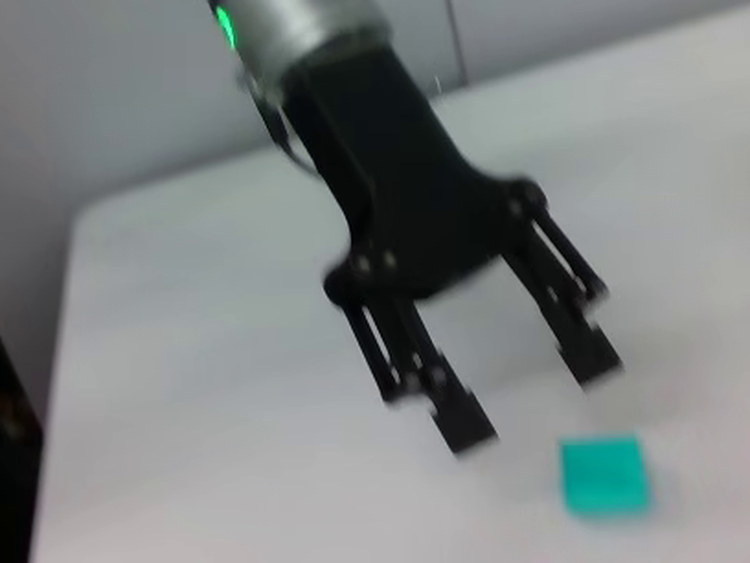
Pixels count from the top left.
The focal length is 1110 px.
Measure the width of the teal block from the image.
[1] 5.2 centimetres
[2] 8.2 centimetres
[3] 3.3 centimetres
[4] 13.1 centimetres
3
